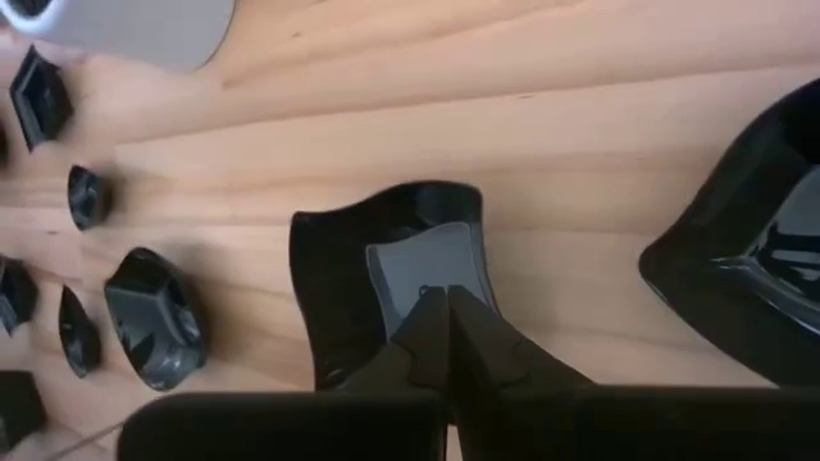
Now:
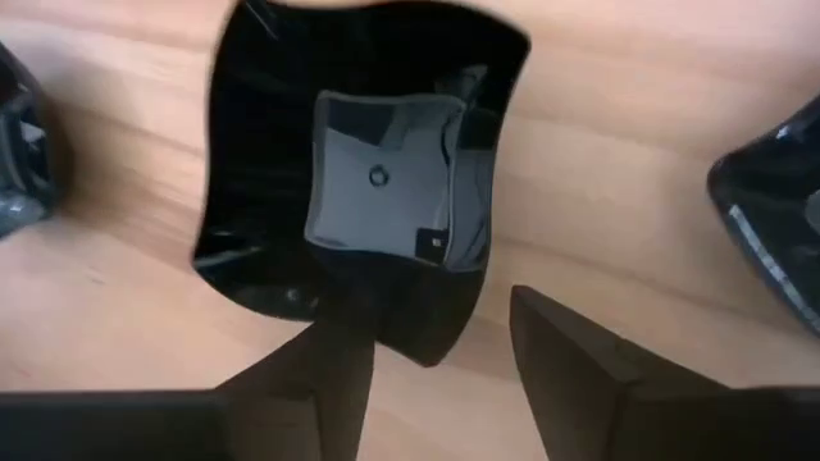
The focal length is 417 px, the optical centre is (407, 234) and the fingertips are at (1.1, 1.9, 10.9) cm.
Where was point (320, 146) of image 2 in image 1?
[378, 282]
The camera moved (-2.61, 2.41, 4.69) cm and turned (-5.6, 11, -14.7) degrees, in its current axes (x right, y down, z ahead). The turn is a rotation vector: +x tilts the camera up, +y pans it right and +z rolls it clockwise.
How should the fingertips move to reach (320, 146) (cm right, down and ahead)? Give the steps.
Match in image 1: (378, 282)
Lens distortion: small
With the camera's turn undone = (378, 282) rotated by (5.6, -11, 14.7) degrees = (290, 223)
Shift in y = 223 - 146 = 77 px
Pixels from centre = 223 - 234 = -11 px
Depth = (focal length * move down - pixels from centre * move ahead) / shift = (417 * 2.41 - (-11) * 4.69) / 77 = (1004.97 - (-51.59)) / 77 = 1056.56 / 77 = 13.7 cm
Right of the camera = (x - centre x) * depth / focal length = (320 - 407) * 13.7 / 417 = -2.9 cm
Down from the camera = (y - centre y) * depth / focal length = (146 - 234) * 13.7 / 417 = -2.9 cm
From the fingertips = (right, down, depth) - fingertips = (-2.9, -2.9, 13.7) - (1.1, 1.9, 10.9) = (-4.0, -4.8, 2.8) cm
Between the fingers? no
